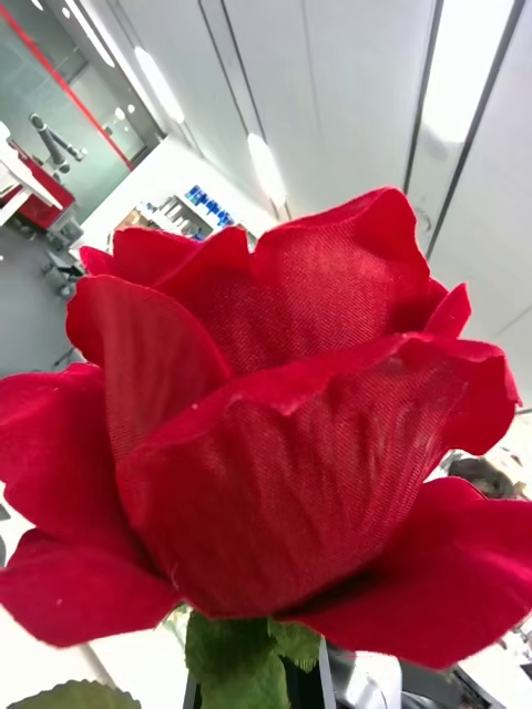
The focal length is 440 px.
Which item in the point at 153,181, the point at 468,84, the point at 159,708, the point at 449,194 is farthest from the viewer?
the point at 153,181

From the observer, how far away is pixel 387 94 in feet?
9.014

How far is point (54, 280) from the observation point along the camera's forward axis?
507.8 cm

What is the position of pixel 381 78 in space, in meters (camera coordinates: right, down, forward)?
(0.734, -1.723, 2.673)

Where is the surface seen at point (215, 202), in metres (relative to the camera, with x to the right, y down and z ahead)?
(-0.692, -2.207, 6.264)

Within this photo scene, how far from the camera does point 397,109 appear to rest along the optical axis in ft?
9.127

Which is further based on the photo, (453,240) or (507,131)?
(453,240)

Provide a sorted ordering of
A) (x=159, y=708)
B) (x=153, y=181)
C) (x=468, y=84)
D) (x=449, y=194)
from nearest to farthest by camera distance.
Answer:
(x=159, y=708)
(x=468, y=84)
(x=449, y=194)
(x=153, y=181)

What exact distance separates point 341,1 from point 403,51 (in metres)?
0.473

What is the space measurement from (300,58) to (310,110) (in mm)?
449

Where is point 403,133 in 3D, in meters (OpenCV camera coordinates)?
(0.947, -1.496, 2.909)

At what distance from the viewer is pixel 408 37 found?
2296mm

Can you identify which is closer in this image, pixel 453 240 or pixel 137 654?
pixel 137 654

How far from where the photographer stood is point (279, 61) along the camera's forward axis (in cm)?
333.8

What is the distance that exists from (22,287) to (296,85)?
296.7 cm

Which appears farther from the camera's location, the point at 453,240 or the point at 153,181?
the point at 153,181

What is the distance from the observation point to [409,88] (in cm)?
257.2

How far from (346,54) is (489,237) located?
1571 mm

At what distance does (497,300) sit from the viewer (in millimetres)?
3635

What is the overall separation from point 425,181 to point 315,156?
1278 mm

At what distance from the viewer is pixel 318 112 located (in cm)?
346.6

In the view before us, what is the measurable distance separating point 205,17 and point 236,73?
49.1 centimetres

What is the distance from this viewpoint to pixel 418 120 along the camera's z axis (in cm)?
270.5
